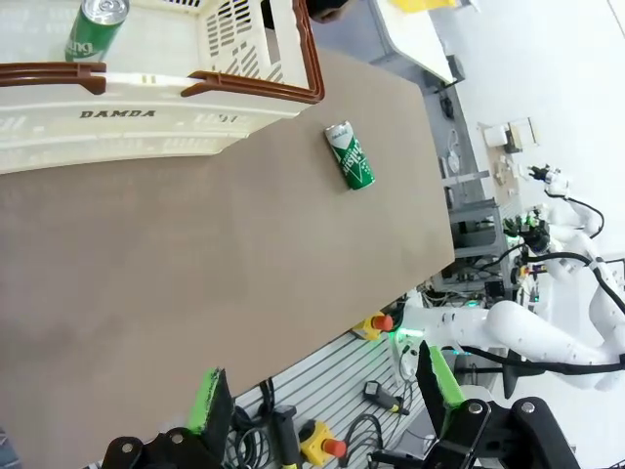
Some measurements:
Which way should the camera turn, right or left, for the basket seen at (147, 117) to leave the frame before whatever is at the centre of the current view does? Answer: right
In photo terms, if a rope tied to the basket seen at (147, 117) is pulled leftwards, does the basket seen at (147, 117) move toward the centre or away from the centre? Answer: away from the centre
